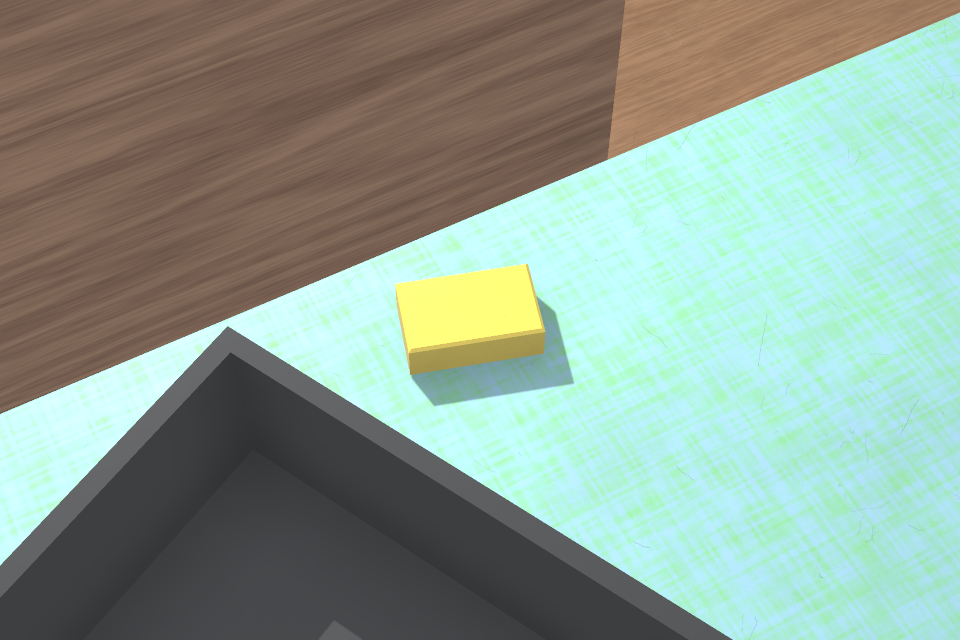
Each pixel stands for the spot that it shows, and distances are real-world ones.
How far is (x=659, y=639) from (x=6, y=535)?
0.261 m

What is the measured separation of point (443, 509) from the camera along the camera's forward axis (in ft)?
1.828

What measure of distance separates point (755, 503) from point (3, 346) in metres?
0.668

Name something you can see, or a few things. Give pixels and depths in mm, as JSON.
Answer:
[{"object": "block", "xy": [469, 319], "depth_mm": 649}]

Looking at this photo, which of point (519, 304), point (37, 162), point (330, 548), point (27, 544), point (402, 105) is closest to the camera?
point (27, 544)

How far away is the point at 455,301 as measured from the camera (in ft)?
2.144

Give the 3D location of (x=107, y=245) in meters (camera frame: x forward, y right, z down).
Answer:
(1.088, -0.258, -0.052)

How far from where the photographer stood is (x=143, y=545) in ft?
1.936

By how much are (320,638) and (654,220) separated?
24.2 cm

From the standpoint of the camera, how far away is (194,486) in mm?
603

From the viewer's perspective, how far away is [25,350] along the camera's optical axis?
1131 millimetres

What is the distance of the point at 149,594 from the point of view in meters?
0.597

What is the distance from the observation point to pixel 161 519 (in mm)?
592

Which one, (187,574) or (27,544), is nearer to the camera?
(27,544)

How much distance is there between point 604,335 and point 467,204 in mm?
607

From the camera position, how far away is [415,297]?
655mm

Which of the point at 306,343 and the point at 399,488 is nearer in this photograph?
the point at 399,488

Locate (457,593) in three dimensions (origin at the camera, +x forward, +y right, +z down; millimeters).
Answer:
(598, -9, 104)
